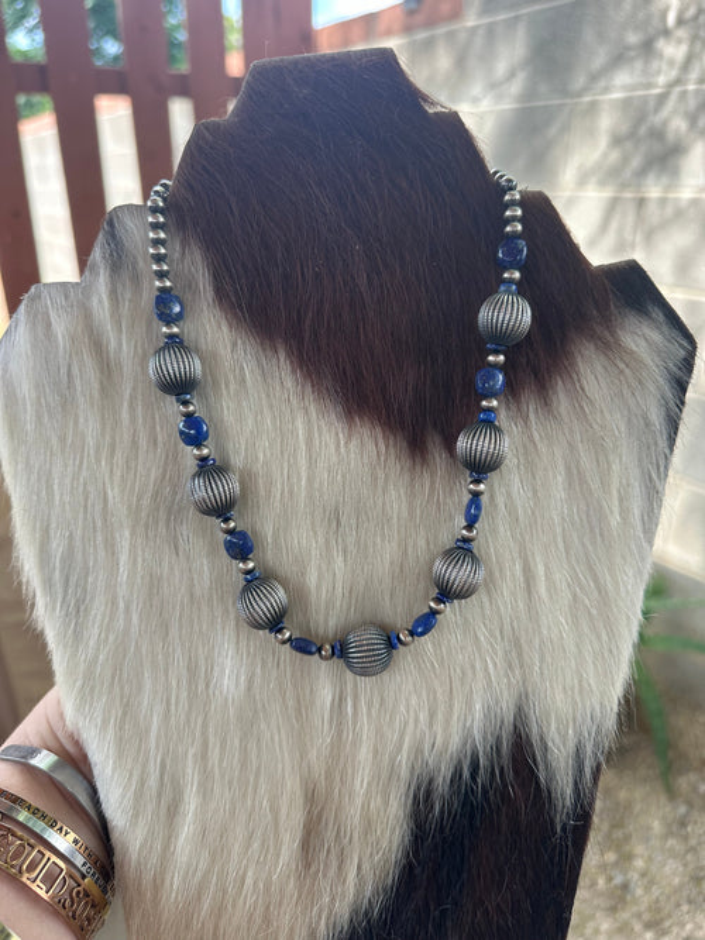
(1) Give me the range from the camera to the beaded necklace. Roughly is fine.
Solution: 12 inches
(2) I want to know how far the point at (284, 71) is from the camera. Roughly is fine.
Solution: 12 inches
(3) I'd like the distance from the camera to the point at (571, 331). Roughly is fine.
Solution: 12 inches
